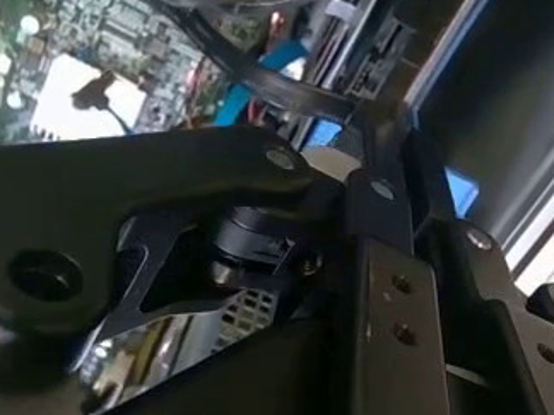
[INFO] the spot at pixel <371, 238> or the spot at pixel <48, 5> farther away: spot at pixel <48, 5>
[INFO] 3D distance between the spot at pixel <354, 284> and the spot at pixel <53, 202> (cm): 4.0
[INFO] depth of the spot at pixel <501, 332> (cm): 9.4
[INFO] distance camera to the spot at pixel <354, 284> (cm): 9.4
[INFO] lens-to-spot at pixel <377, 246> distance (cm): 10.4
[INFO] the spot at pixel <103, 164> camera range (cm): 9.5
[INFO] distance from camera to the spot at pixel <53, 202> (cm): 8.5
